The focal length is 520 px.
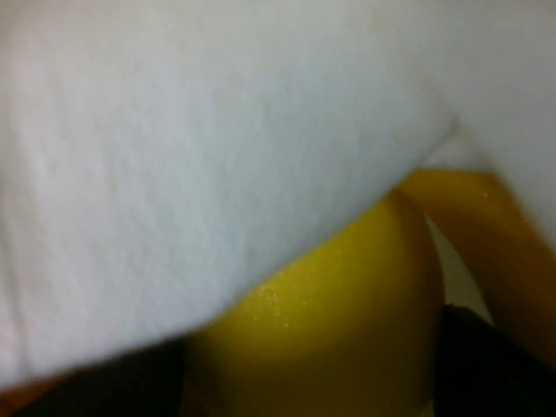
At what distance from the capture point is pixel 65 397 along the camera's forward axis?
80mm

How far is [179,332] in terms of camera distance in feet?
0.353

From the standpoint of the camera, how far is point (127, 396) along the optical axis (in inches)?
3.41

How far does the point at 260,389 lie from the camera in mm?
104

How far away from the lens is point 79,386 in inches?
3.27

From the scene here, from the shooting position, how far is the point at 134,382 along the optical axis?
89 mm

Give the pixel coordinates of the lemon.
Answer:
(331, 300)
